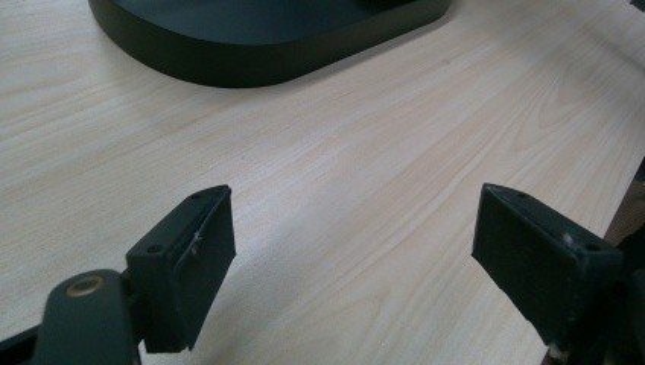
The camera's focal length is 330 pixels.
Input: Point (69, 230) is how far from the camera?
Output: 126 mm
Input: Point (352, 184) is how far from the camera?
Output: 169 mm
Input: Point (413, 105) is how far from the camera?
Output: 211 mm
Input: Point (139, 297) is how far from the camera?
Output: 64 mm
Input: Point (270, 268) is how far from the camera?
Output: 138 mm
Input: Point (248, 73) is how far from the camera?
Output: 172 mm
